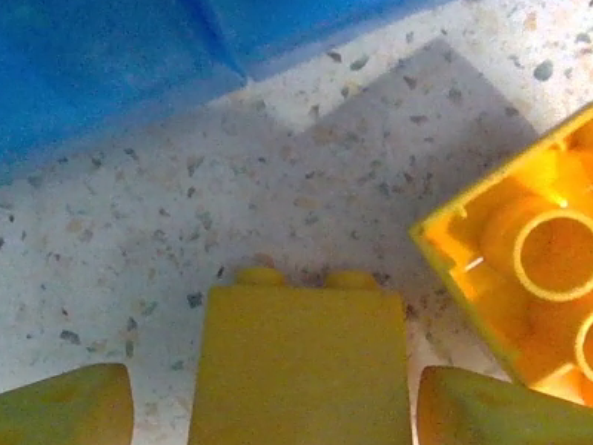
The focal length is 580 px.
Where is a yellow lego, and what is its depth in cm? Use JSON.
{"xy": [301, 422], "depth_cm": 8.2}
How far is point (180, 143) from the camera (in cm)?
10.5
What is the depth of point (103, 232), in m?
0.11
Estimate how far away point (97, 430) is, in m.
0.08
